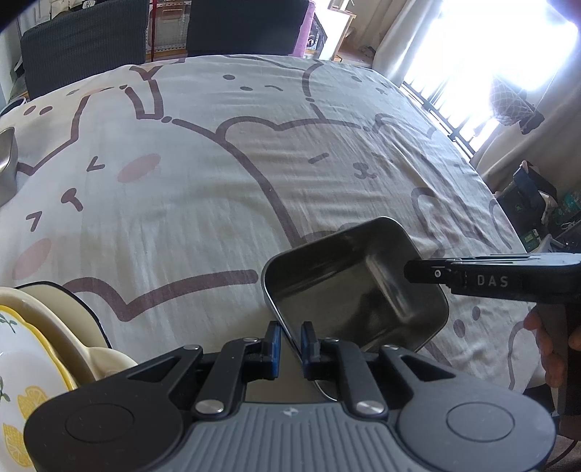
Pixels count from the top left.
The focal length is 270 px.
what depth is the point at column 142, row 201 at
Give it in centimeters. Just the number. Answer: 22.0
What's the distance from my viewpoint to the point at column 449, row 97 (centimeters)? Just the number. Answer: 192.9
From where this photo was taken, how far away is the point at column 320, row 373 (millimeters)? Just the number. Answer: 99
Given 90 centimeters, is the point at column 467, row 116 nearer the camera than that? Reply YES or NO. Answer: NO.
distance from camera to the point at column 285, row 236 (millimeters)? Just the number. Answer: 243
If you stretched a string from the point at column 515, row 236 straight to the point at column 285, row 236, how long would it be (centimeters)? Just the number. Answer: 45.9
